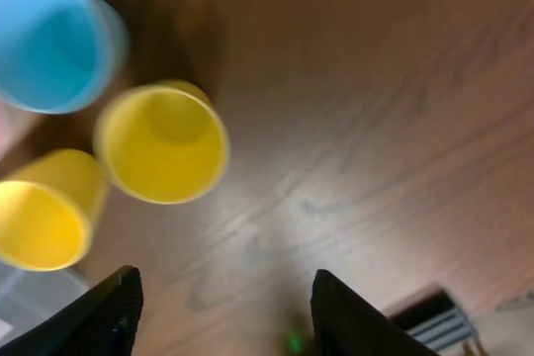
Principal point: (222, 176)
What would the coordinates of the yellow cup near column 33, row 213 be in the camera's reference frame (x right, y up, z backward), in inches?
(-5.7, -1.1, -9.6)
